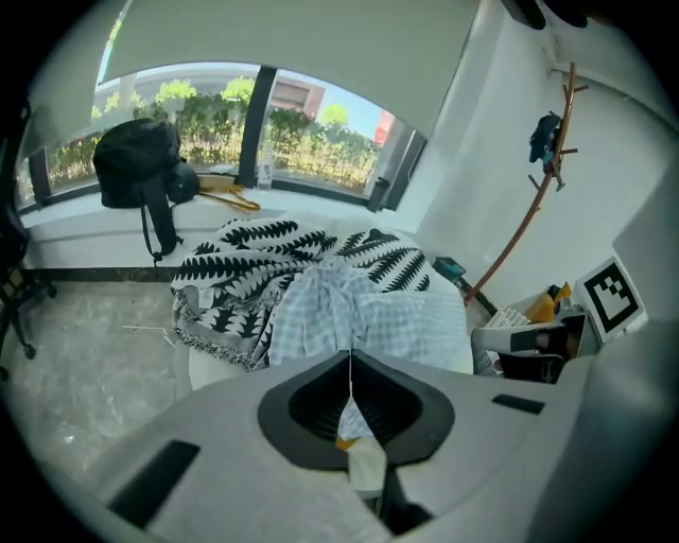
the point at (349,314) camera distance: 29.9 cm
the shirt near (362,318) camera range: 31.7 cm
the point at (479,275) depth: 130.1 cm
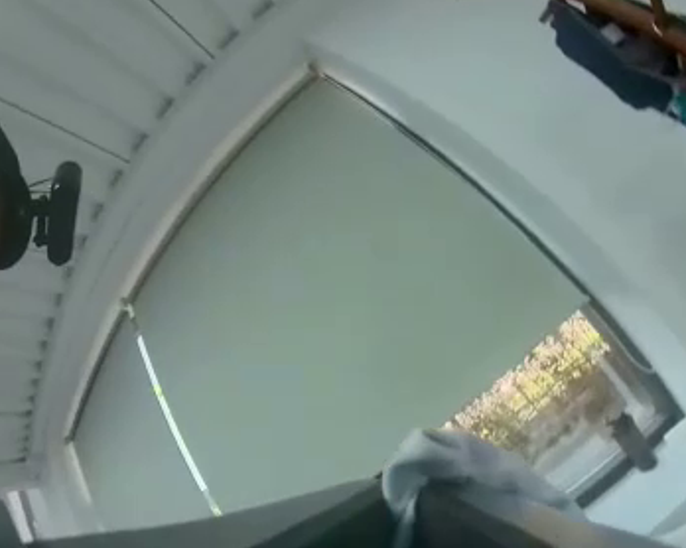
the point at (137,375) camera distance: 153.8 cm
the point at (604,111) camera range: 61.4 cm
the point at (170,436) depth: 129.6 cm
